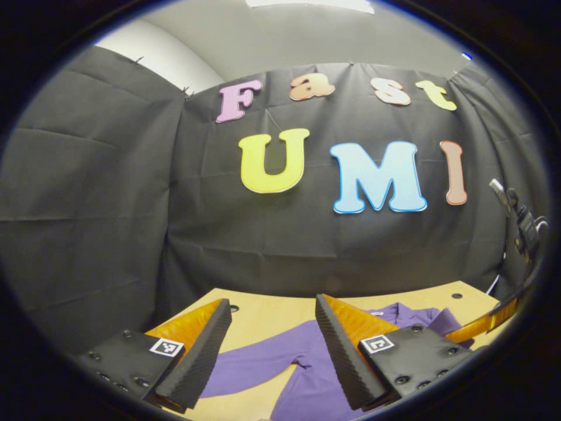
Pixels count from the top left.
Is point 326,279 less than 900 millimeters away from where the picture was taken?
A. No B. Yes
B
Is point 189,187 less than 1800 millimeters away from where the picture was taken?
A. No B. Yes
B
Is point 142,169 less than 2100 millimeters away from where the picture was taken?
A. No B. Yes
B
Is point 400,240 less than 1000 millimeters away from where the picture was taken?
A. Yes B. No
A
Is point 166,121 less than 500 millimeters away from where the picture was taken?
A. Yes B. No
B
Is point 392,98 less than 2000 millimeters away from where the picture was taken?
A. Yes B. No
A
